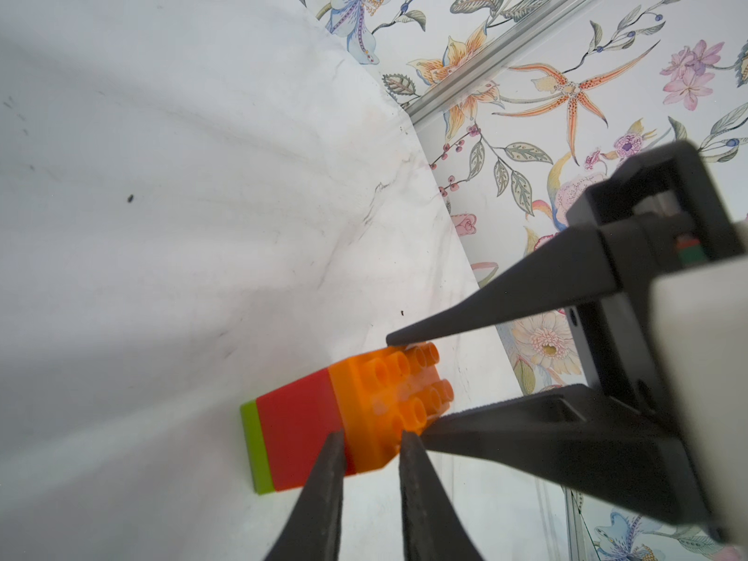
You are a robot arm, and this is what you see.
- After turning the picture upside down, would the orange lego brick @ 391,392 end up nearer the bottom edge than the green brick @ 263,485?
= yes
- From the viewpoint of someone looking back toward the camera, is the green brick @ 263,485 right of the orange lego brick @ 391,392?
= yes
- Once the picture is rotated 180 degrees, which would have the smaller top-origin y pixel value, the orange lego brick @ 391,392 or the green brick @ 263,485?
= the green brick
